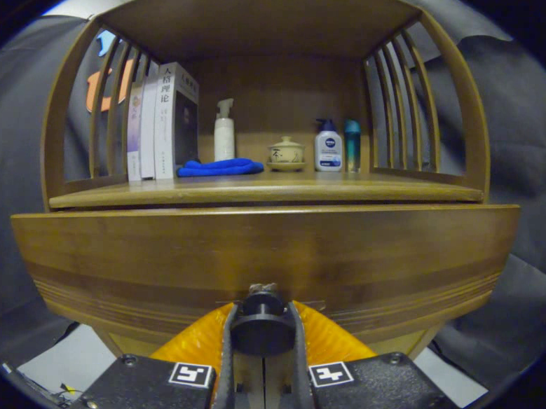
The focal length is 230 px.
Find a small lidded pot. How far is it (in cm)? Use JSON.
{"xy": [286, 151], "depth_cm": 43.6}
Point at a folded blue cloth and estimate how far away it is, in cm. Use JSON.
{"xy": [221, 167], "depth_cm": 38.1}
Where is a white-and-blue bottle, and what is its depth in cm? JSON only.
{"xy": [328, 146], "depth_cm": 46.8}
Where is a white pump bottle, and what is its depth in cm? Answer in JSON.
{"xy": [224, 132], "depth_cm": 45.4}
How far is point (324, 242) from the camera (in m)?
0.147
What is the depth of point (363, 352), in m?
0.076
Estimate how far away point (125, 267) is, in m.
0.154
